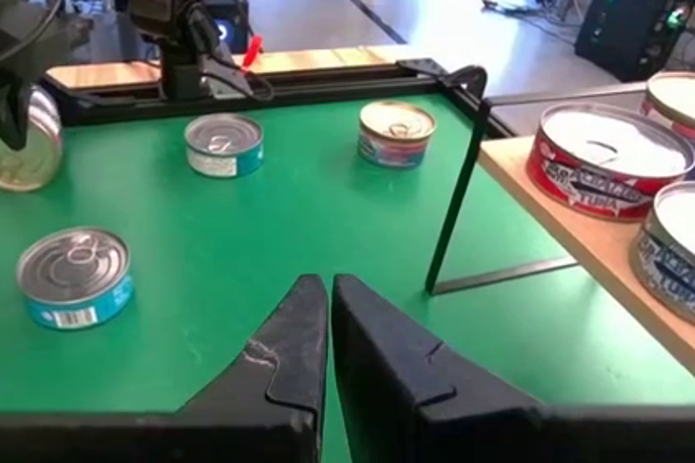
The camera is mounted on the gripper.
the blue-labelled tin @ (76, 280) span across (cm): 7.7
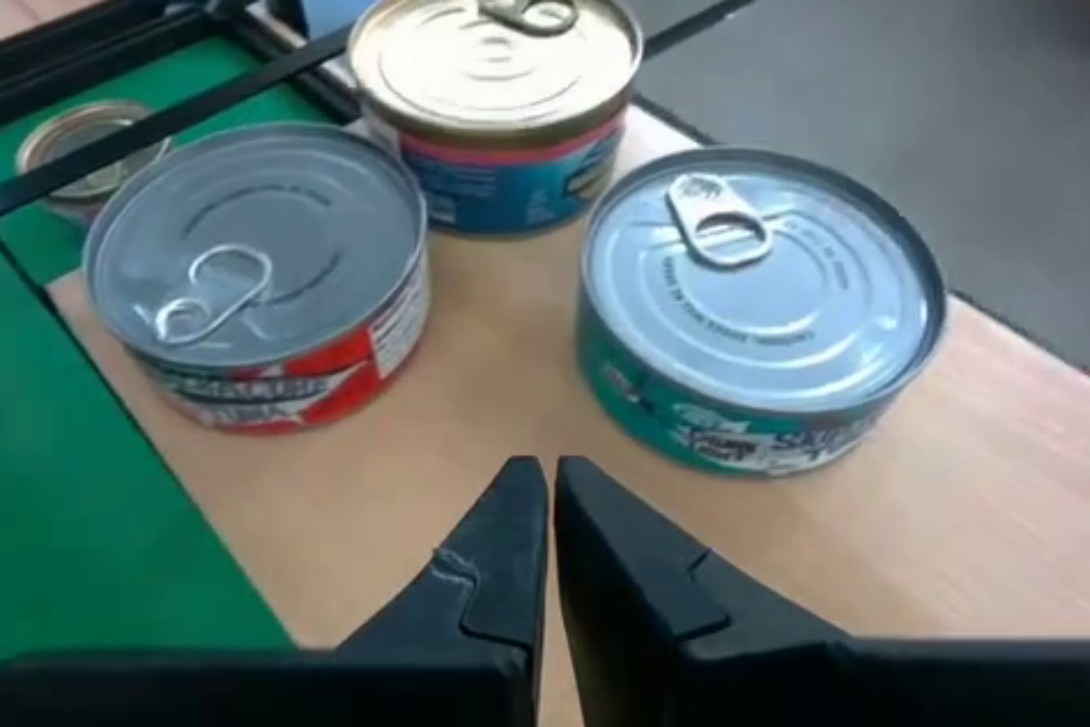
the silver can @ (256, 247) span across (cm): 8.2
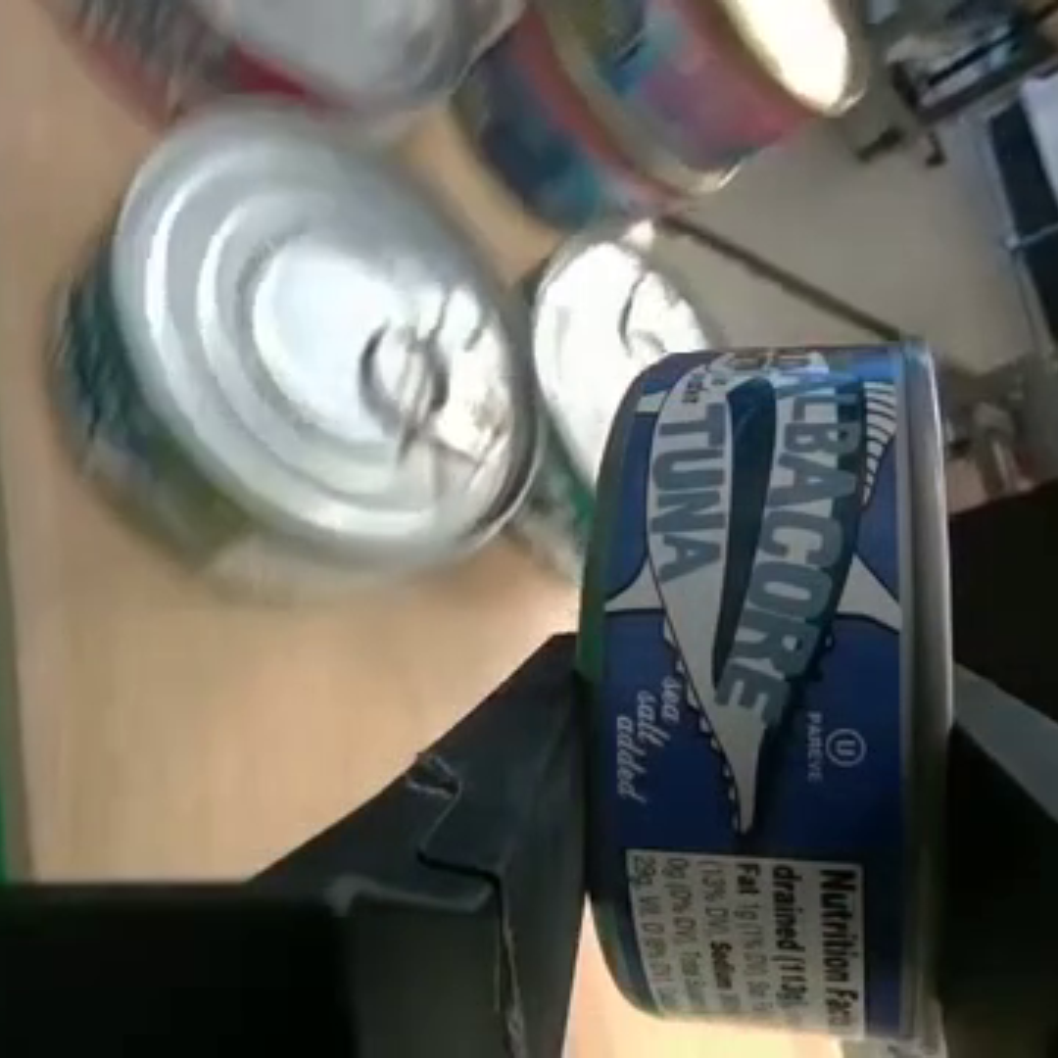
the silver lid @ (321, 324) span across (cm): 8.2
